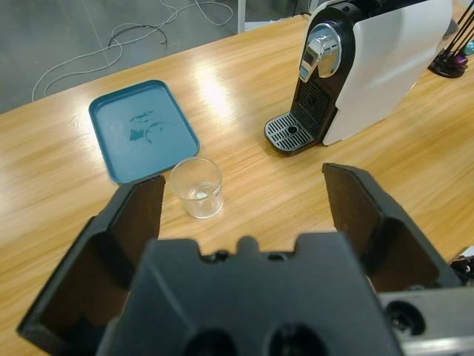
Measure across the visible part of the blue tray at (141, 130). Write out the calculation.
Physical size ≈ 17.3 cm
Opposite edges: (99, 145), (184, 116)
Apparent size = √((184 − 99)² + (145 − 116)²) = 90 px
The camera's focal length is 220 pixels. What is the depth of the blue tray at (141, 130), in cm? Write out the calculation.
Distance = focal length × physical size ÷ apparent size = 220 × 17.3 ÷ 90 = 42.3 cm
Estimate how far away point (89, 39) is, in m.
1.815
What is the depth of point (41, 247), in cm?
34.6
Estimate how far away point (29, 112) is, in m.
0.465
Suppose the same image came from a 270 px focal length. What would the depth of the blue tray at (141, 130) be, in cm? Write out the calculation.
Distance = focal length × physical size ÷ apparent size = 270 × 17.3 ÷ 90 = 51.9 cm
